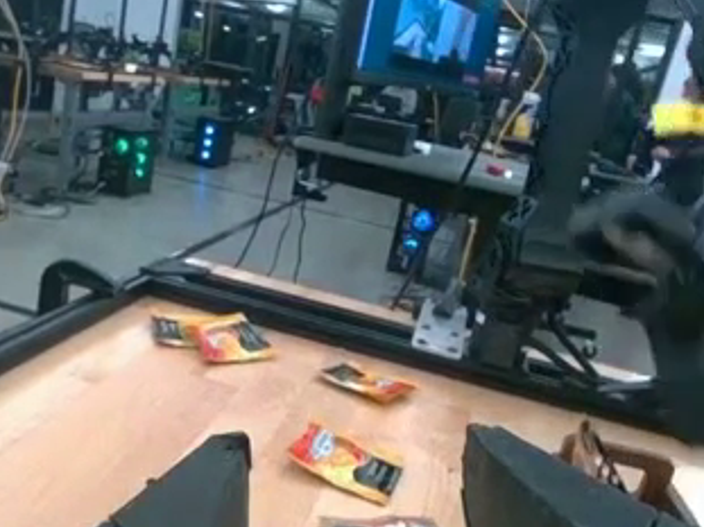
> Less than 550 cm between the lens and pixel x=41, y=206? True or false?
True.
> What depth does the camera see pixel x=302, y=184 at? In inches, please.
Approximately 53.6 in.
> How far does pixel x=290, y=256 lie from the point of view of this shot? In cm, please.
Approximately 382.5 cm.
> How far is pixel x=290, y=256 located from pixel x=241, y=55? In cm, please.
Approximately 199.7 cm.
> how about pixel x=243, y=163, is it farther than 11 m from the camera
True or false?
False.
